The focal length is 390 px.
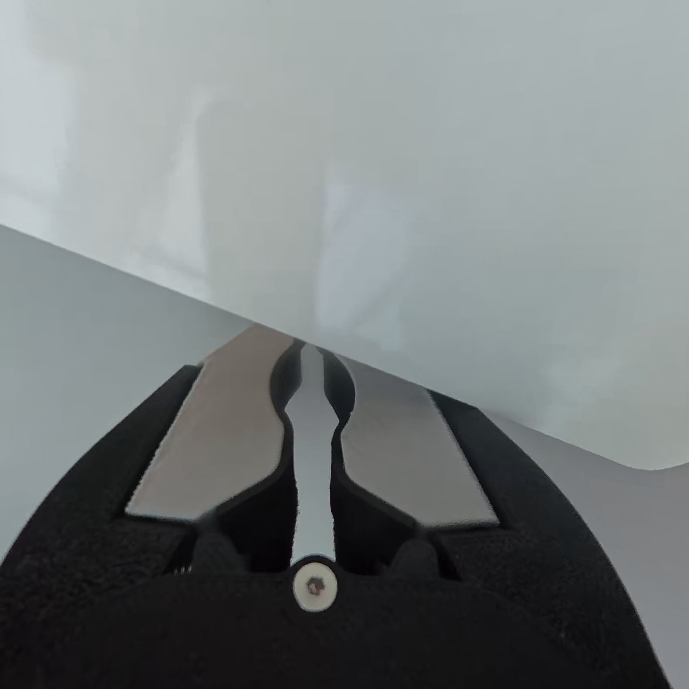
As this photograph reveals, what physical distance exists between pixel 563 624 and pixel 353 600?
1.10 inches

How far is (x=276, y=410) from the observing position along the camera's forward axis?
0.084 meters

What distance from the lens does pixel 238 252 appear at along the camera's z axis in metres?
0.071

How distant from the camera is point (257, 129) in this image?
0.063 meters

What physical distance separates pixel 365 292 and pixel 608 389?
0.202ft

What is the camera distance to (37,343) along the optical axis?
140 mm

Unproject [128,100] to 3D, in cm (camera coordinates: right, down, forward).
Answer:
(-3.5, -3.9, 5.9)

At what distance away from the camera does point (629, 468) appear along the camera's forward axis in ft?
0.733

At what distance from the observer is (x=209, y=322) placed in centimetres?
14.9

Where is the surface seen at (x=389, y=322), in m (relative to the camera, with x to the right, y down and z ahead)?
(0.009, -0.004, 0.080)

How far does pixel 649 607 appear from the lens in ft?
0.924

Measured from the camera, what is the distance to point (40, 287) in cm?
13.2

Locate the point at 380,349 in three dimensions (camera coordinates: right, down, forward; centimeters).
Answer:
(0.7, 0.1, 8.2)

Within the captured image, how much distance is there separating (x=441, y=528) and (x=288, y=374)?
0.052 metres

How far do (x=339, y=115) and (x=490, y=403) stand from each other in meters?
0.067

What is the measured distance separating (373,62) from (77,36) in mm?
45

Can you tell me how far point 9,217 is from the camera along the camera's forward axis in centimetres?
6.4
